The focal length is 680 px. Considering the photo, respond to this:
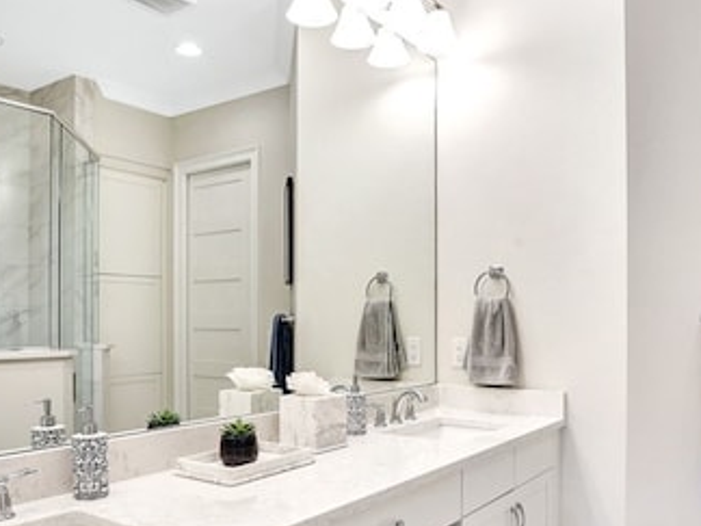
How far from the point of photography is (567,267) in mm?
2382

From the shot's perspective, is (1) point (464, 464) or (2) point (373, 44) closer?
(1) point (464, 464)

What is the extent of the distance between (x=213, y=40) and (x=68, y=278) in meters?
0.80

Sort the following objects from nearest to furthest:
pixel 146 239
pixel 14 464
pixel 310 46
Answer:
pixel 14 464
pixel 146 239
pixel 310 46

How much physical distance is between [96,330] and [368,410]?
1.03 m

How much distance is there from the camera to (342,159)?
2.39 meters

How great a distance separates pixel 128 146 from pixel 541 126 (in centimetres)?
148

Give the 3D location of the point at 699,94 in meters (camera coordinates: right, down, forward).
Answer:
(1.22, -0.59, 2.36)

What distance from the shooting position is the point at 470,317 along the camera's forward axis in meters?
2.61

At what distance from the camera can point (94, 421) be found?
4.96 feet

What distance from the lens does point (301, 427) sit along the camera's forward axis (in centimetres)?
188

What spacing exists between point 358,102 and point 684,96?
1.14m

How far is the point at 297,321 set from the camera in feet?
6.95

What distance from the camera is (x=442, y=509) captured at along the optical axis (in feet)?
5.49

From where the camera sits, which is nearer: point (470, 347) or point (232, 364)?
point (232, 364)

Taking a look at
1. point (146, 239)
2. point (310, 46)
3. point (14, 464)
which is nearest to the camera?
point (14, 464)

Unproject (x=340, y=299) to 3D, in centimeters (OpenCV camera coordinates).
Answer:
(-3, 13, 233)

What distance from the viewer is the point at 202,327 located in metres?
1.81

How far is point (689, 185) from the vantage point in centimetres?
232

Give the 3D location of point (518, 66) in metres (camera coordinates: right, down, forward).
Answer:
(0.63, -0.73, 2.57)

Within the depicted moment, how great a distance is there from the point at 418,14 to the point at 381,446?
5.03 ft

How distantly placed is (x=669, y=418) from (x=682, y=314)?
36cm

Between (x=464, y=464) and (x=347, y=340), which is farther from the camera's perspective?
(x=347, y=340)
